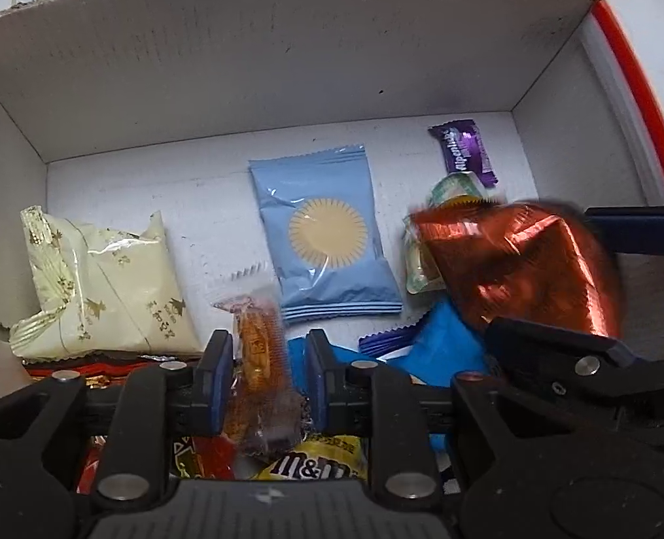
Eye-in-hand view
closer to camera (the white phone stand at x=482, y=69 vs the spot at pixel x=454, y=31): No white phone stand in this image
the orange candy at x=259, y=352 depth: 6.3 inches
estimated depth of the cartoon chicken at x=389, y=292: Not found
